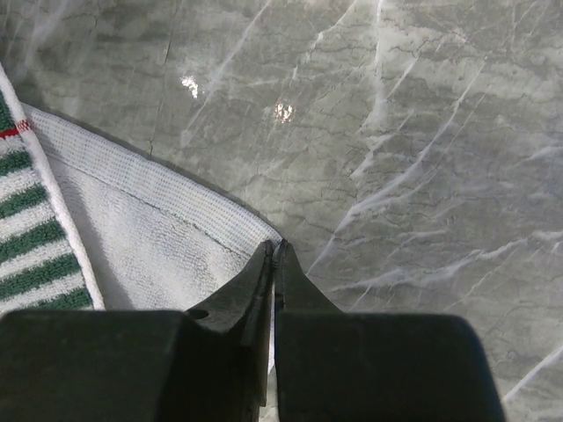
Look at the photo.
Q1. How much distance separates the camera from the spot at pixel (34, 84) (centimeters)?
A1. ~15.0 cm

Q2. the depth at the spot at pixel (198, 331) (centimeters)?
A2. ~3.9 cm

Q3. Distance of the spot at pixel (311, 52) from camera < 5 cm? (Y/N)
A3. N

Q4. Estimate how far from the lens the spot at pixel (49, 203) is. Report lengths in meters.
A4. ~0.156 m

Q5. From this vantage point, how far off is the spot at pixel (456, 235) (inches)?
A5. ~5.6 in

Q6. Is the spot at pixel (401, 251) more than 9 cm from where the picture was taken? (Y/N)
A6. Y

